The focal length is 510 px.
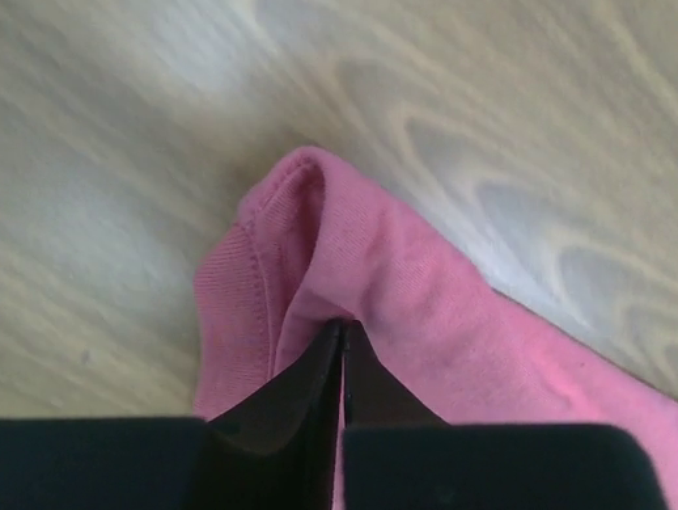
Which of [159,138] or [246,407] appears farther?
[159,138]

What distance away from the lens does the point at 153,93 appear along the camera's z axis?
0.430 feet

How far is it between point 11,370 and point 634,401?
0.20 metres

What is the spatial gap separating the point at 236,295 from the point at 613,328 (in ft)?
0.40

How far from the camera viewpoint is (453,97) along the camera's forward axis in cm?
14.0

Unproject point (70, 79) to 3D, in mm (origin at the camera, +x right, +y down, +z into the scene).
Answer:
(-65, -43, 128)

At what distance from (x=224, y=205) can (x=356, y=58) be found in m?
0.05

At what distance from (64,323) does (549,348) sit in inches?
5.68

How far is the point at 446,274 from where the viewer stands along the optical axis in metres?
0.14

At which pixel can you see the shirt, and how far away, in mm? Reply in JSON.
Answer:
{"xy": [465, 341], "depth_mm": 154}

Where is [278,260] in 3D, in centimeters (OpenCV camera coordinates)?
(-1.7, 0.1, 14.2)

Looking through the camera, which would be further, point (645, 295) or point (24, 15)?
point (645, 295)

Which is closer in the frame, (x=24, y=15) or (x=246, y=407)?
(x=246, y=407)

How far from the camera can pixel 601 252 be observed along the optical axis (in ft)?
0.51

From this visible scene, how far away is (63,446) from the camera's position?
0.109 ft

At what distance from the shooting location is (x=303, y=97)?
0.14m

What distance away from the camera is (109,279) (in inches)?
5.56

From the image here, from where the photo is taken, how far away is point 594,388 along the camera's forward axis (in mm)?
166
